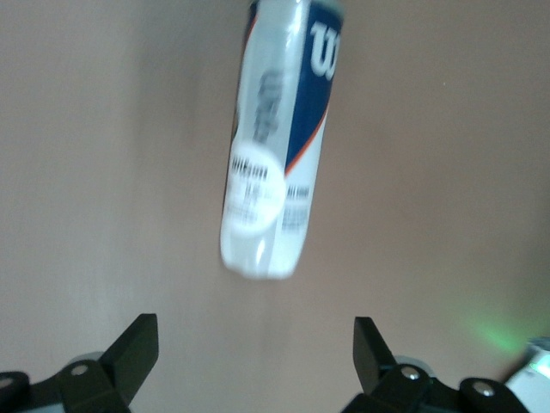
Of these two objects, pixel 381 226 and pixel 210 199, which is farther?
pixel 381 226

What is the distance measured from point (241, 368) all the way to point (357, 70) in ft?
1.108

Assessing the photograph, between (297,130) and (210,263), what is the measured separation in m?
0.160

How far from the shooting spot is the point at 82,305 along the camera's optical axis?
30.0 centimetres

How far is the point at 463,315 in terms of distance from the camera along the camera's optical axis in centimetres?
45.7

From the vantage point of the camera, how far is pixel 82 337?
1.005 ft

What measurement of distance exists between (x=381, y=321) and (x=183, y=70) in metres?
0.356

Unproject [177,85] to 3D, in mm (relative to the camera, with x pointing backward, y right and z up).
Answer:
(-282, -85, 106)

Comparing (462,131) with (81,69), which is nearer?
(81,69)

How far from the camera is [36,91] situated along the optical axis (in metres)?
0.253

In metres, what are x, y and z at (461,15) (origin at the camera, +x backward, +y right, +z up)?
(-0.349, 0.195, 0.206)

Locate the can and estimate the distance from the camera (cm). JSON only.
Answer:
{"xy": [280, 146], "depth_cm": 24.7}

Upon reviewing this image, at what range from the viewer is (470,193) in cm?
40.9

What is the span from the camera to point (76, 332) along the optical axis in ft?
0.996

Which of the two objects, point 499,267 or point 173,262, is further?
point 499,267

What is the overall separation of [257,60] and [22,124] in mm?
187

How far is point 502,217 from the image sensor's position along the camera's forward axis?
0.436m

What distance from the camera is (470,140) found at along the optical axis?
0.390m
